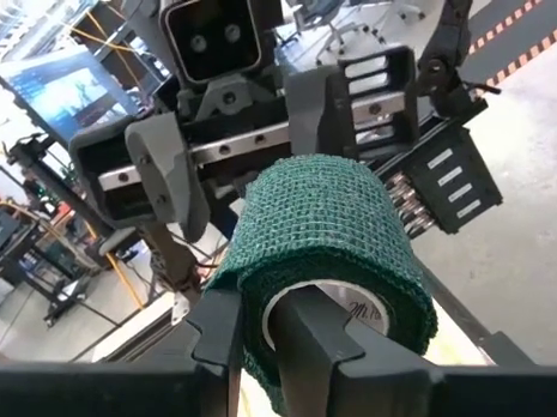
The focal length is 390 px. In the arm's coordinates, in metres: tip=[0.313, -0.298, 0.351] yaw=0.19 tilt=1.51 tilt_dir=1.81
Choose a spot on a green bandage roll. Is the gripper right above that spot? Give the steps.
Green bandage roll: pixel (325, 259)
Going straight down, the gripper lands at: (260, 286)
Gap right in the picture: about 0.021 m
Gap up in the picture: about -0.014 m (measured in the arm's xy plane; from this camera angle, the point appears above the landing spot)
Picture right, in the arm's axes = (cos(yaw), sin(yaw)) = (cos(0.19), sin(0.19)) = (0.982, 0.189)
Picture up, in the arm's axes = (-sin(yaw), cos(yaw)) = (-0.189, 0.982)
Move = gap right * picture right + gap up * picture up = 0.021 * (0.982, 0.189) + (-0.014) * (-0.189, 0.982) = (0.023, -0.010) m
Target = tip + move = (0.313, -0.298) + (0.023, -0.010) = (0.336, -0.308) m
Distance to move = sqrt(0.023^2 + (-0.010)^2) = 0.025 m
Lined up (within 0.02 m)? 0.025 >= 0.02, so no
